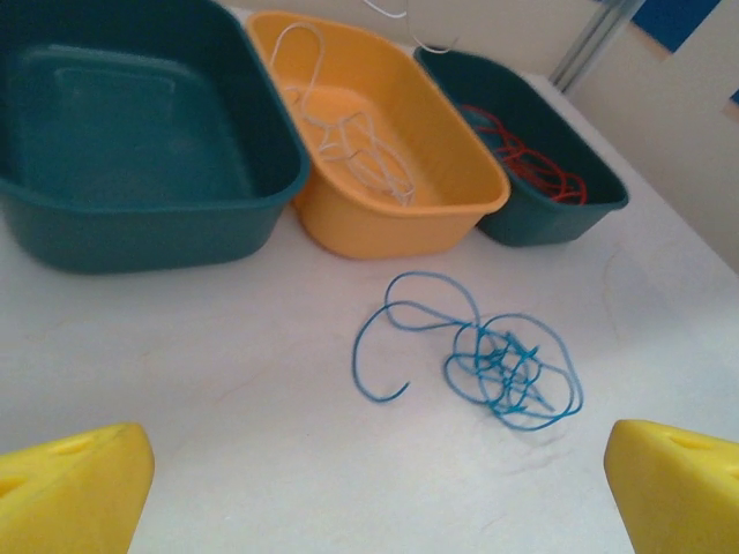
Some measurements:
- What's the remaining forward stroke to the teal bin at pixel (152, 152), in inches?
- 9.9 in
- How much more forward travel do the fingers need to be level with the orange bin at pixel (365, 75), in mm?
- 429 mm
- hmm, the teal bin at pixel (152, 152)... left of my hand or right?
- Left
